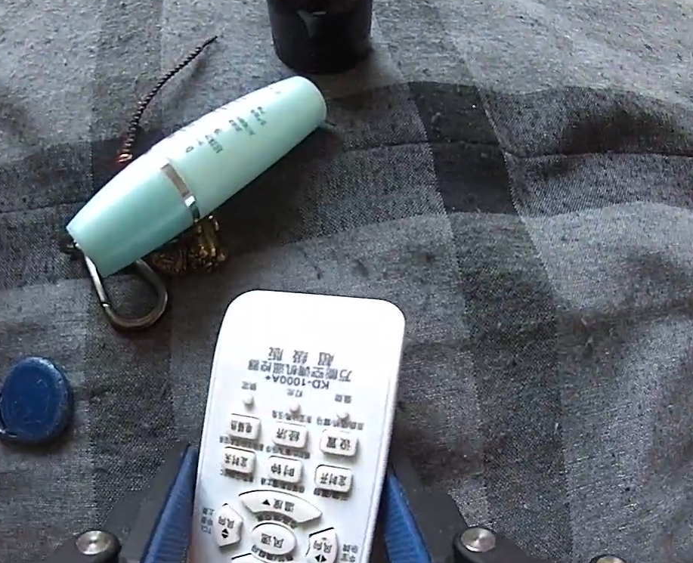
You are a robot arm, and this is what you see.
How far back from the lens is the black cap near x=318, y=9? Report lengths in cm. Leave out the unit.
13.6
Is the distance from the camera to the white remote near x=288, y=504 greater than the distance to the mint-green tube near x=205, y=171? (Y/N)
N
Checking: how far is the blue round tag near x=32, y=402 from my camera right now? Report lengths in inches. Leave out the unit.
4.5
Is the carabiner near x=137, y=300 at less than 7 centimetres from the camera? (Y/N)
N
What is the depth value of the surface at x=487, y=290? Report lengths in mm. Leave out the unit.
137
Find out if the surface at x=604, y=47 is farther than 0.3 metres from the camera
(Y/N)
N
